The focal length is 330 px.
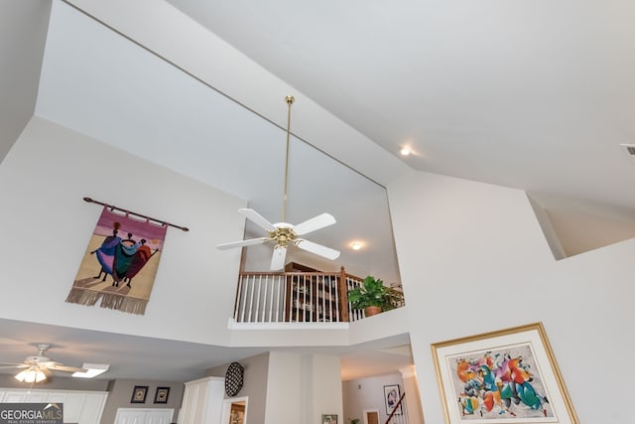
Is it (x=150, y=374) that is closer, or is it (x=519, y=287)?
(x=519, y=287)

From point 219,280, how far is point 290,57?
334cm

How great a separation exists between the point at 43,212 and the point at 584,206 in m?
6.04

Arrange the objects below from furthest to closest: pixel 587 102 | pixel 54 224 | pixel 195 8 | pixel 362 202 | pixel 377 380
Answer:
pixel 377 380, pixel 362 202, pixel 54 224, pixel 195 8, pixel 587 102

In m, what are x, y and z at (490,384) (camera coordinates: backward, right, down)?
(-3.22, 1.70, 1.70)

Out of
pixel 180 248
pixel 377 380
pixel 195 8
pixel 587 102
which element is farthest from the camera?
pixel 377 380

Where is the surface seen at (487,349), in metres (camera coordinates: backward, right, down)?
(-3.37, 1.75, 1.41)

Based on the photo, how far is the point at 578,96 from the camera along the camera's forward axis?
7.37ft

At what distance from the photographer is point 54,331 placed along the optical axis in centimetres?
374

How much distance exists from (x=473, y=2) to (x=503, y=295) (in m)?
2.80

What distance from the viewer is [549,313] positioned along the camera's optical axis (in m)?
3.11

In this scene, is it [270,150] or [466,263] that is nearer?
[466,263]

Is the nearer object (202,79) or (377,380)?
(202,79)

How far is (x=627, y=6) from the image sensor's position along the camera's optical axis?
5.18 feet

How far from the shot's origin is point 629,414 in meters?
2.51

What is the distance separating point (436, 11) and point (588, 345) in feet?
9.79

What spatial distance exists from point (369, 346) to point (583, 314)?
9.19 ft

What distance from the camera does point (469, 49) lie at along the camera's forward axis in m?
2.31

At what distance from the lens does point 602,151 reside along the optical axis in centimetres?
260

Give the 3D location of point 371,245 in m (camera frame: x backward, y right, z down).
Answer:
(-7.68, 1.27, 0.79)

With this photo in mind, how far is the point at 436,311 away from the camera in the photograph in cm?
398

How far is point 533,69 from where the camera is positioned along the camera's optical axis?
2209mm

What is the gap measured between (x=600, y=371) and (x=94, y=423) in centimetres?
805
